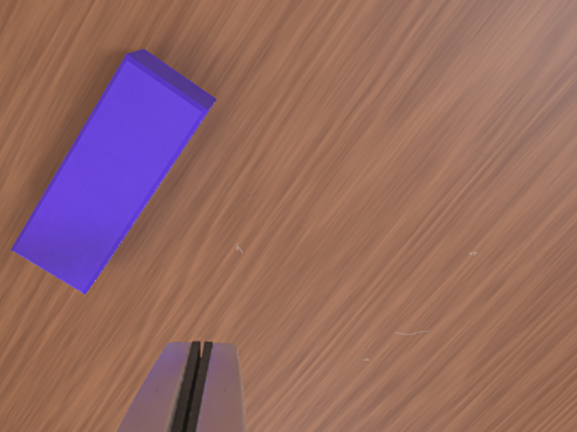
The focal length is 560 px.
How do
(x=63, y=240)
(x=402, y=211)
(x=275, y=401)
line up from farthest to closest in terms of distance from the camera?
(x=275, y=401)
(x=402, y=211)
(x=63, y=240)

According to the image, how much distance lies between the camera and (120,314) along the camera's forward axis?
218mm

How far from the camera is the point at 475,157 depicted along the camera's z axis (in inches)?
7.68

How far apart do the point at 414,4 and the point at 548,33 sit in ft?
0.14

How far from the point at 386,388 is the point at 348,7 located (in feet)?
0.48

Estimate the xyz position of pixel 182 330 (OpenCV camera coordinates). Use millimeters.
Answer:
(-42, 45, 220)

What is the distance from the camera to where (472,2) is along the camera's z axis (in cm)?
17.7

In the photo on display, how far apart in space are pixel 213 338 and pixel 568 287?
13.7cm

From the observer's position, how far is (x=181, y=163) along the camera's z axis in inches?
7.72

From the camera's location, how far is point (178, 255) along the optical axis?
209 mm

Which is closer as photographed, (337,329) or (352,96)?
(352,96)

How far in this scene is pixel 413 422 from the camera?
23.5 centimetres

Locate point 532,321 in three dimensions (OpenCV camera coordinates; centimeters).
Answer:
(9.3, 4.0, 21.8)

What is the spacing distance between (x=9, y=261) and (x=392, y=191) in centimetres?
14.6

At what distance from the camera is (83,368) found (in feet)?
0.74

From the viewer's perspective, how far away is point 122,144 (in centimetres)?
17.0

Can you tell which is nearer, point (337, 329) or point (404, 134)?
point (404, 134)
